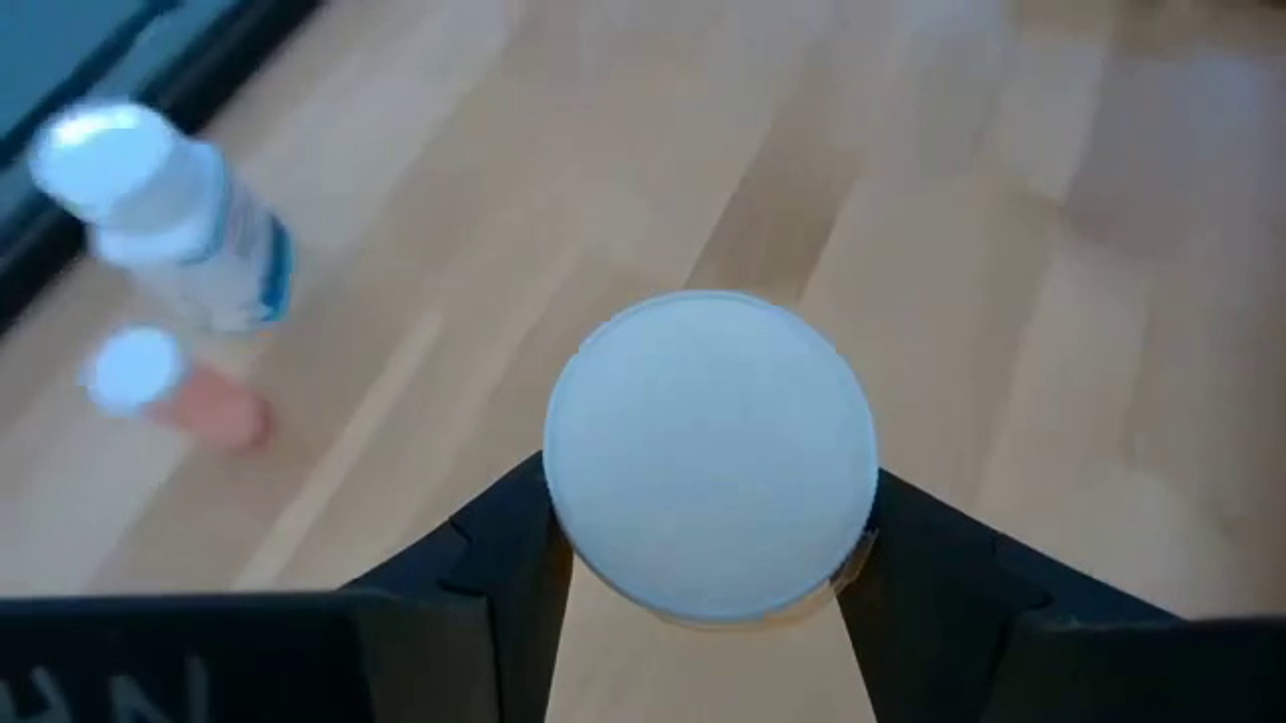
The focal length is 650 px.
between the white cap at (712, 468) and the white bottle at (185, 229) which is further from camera The white bottle.
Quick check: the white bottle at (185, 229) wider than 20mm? Yes.
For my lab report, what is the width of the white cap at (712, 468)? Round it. About 4cm.
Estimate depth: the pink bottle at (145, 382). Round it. About 20cm.
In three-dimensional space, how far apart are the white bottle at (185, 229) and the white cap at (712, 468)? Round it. About 22cm.
